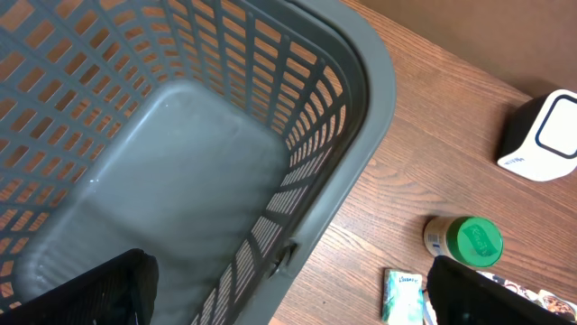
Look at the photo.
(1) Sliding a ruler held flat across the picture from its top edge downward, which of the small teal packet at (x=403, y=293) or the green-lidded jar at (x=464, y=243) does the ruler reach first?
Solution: the green-lidded jar
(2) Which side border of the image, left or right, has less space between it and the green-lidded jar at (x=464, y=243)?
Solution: right
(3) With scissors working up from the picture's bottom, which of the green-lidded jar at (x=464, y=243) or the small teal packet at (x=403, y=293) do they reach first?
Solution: the small teal packet
